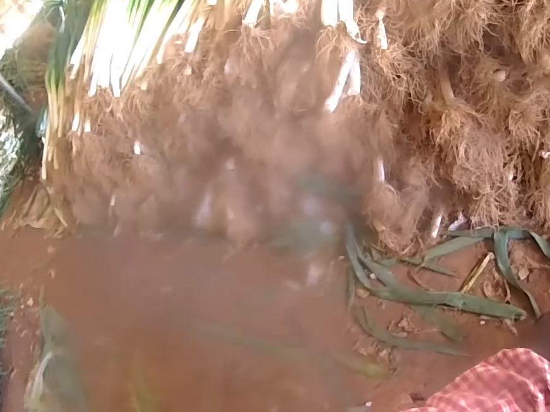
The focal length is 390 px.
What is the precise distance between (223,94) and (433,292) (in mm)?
659

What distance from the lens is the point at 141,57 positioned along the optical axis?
997 mm

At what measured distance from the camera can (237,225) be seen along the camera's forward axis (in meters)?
1.120

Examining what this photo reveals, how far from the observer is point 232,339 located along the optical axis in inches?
37.78

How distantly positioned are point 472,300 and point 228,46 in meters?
0.770

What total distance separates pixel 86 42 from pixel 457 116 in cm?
110.1

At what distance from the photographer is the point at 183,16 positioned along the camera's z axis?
900 millimetres

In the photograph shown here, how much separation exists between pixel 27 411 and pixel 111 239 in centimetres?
92.7

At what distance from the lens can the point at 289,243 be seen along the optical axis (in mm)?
1048

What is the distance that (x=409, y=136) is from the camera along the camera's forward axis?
2.578ft

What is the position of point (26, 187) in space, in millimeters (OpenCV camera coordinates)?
(-2150, -183, 2843)

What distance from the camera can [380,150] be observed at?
835 mm

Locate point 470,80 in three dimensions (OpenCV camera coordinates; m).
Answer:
(0.367, -0.246, 0.647)

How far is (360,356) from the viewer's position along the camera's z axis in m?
0.805

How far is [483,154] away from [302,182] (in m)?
0.433

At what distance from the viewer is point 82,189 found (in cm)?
144.4

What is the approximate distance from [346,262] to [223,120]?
1.506 ft

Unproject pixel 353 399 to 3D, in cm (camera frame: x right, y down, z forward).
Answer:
(16.0, 41.3, 74.4)
